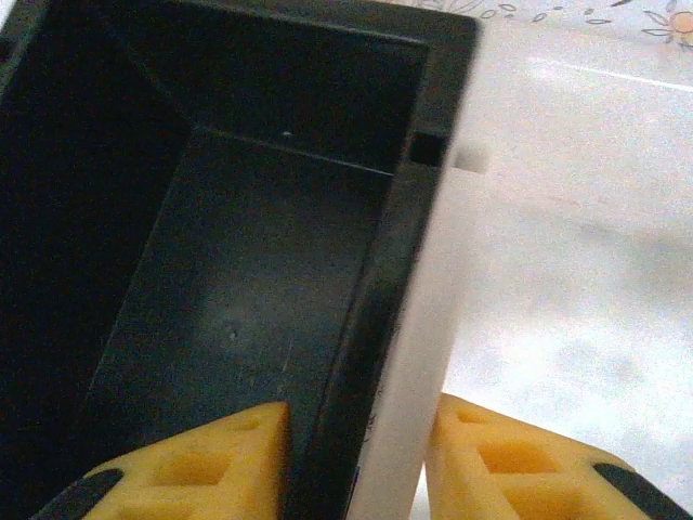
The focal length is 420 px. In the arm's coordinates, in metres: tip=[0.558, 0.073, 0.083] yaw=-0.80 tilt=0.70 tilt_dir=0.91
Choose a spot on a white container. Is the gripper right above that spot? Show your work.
White container: pixel (563, 260)
Spot straight below the gripper: (355, 420)
Offset right in the picture ≈ 0.071 m
Offset up in the picture ≈ 0.048 m
Picture right, in the arm's axes = (cos(yaw), sin(yaw)) = (cos(-0.80), sin(-0.80)) = (0.697, -0.717)
Picture up, in the arm's axes = (-sin(yaw), cos(yaw)) = (0.717, 0.697)
Move = offset right × picture right + offset up × picture up = 0.071 × (0.697, -0.717) + 0.048 × (0.717, 0.697) = (0.084, -0.017) m
New position = tip + move = (0.558, 0.073) + (0.084, -0.017) = (0.642, 0.056) m
Distance to move = √(0.084² + (-0.017)²) = 0.086 m
Lined up (within 0.02 m)? 0.086 ≥ 0.02, so no
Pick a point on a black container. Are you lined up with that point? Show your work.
Black container: pixel (227, 272)
Spot straight below the gripper: (355, 420)
Offset right in the picture ≈ -0.047 m
Offset up in the picture ≈ 0.044 m
Picture right, in the arm's axes = (cos(yaw), sin(yaw)) = (cos(-0.80), sin(-0.80)) = (0.697, -0.717)
Picture up, in the arm's axes = (-sin(yaw), cos(yaw)) = (0.717, 0.697)
Move = offset right × picture right + offset up × picture up = -0.047 × (0.697, -0.717) + 0.044 × (0.717, 0.697) = (-0.001, 0.064) m
New position = tip + move = (0.558, 0.073) + (-0.001, 0.064) = (0.557, 0.137) m
Distance to move = √((-0.001)² + 0.064²) = 0.064 m
Lined up (within 0.02 m)? 0.064 ≥ 0.02, so no
